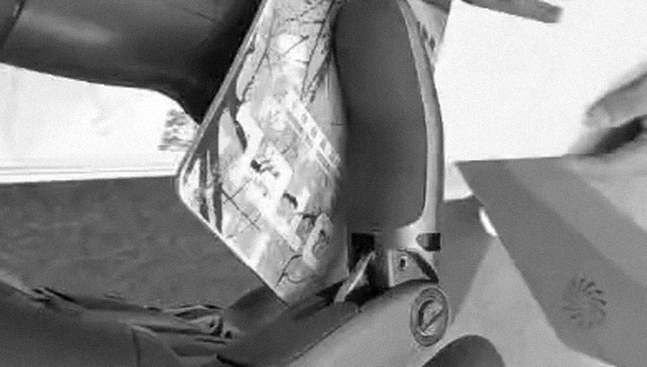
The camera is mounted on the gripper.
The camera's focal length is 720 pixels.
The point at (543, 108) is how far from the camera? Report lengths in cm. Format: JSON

{"estimate_cm": 46.3}

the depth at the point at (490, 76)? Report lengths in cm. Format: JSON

{"estimate_cm": 41.6}

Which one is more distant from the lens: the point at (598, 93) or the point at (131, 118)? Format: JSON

{"estimate": "point at (598, 93)"}

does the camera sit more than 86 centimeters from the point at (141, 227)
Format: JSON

{"estimate": true}

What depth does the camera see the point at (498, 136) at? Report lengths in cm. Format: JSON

{"estimate_cm": 45.2}

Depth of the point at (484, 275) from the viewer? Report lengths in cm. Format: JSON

{"estimate_cm": 210.8}

